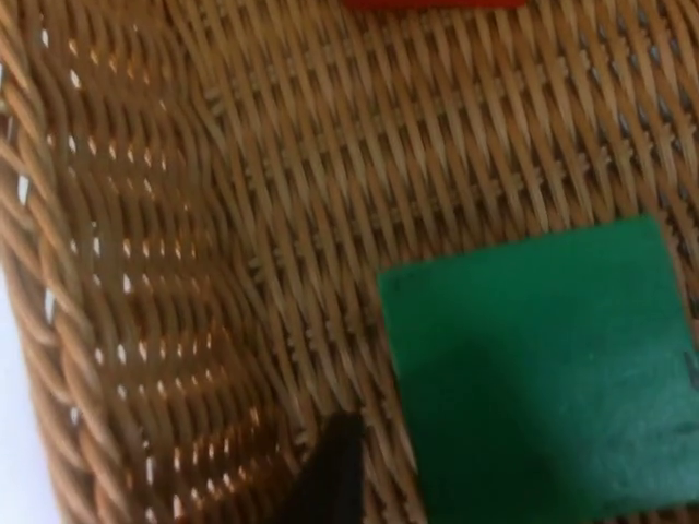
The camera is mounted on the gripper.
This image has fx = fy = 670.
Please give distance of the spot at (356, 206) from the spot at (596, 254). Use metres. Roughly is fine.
About 0.07 m apart.
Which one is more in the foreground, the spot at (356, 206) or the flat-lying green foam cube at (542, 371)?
The flat-lying green foam cube at (542, 371) is nearer.
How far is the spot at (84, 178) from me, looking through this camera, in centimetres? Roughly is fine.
Close to 14 cm.
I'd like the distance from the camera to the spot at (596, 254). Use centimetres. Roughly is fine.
The spot at (596, 254) sits about 12 cm away.
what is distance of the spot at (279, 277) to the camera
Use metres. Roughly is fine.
About 0.18 m.
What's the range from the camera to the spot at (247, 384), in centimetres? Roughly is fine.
I'd estimate 17 cm.
